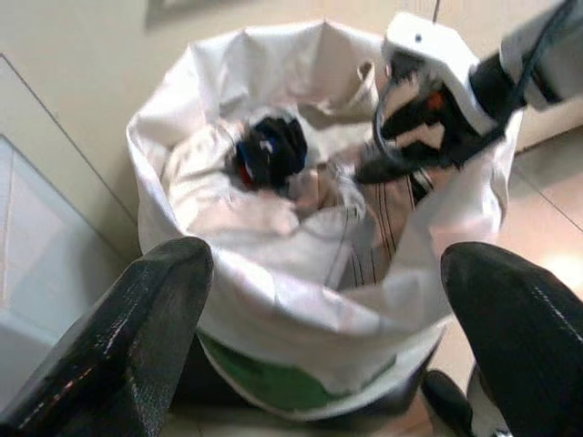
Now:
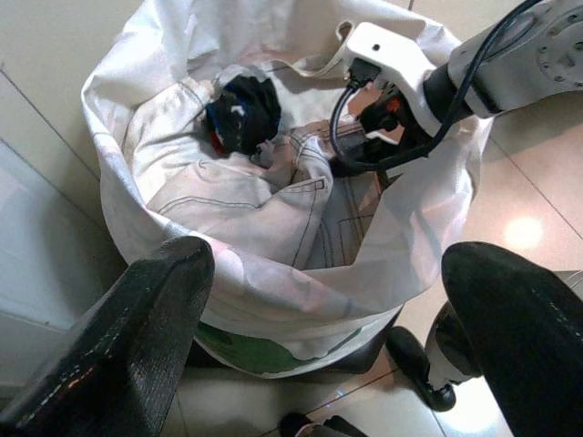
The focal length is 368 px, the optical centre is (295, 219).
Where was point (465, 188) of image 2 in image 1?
[492, 208]
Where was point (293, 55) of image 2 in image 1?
[317, 96]
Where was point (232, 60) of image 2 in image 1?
[260, 104]
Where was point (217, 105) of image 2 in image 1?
[247, 143]
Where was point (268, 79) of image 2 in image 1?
[294, 120]
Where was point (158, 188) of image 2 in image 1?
[192, 219]
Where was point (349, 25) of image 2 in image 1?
[369, 63]
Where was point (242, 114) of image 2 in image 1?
[271, 150]
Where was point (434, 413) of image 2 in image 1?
out of view
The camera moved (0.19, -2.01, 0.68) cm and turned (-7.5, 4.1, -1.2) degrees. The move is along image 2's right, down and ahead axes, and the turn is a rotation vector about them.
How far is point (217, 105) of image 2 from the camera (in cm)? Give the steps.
In image 1: (247, 143)
Lens distortion: small
With the camera's turn undone = (247, 143) rotated by (7.5, -4.1, 1.2) degrees = (220, 88)
Disparity in y = 88 - 105 = -17 px
Pixels from centre = 88 - 219 = -131 px
Depth = (focal length * move down - pixels from centre * move ahead) / disparity = (368 * (-2.01) - (-131) * 0.68) / (-17) = (-739.68 - (-89.08)) / (-17) = -650.6 / (-17) = 38.3 cm
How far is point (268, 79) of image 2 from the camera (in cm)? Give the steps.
In image 1: (294, 120)
Lens distortion: small
With the camera's turn undone = (294, 120) rotated by (7.5, -4.1, 1.2) degrees = (270, 65)
Disparity in y = 65 - 79 = -14 px
Pixels from centre = 65 - 219 = -154 px
Depth = (focal length * move down - pixels from centre * move ahead) / disparity = (368 * (-2.01) - (-154) * 0.68) / (-14) = (-739.68 - (-104.72)) / (-14) = -634.96 / (-14) = 45.4 cm
